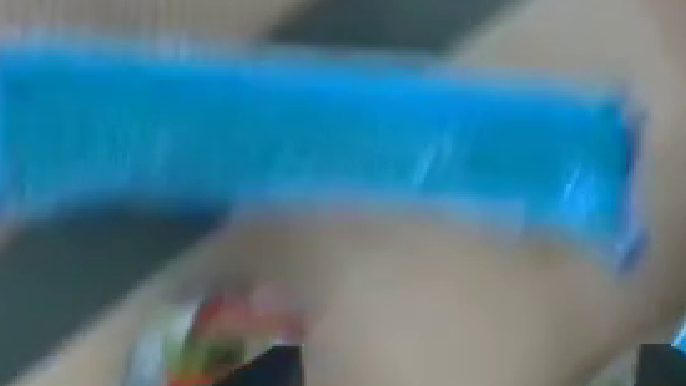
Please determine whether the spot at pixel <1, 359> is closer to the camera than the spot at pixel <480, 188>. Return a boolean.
false

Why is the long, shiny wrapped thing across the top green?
It's actually blue, not green.

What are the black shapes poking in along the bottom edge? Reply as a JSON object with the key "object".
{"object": "gripper fingertips"}

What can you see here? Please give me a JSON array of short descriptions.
["long shiny blue wrapped item", "blurry multicoloured item with red and green", "dark diagonal band", "beige surface", "black gripper tips", "bit of bright blue at the right edge"]

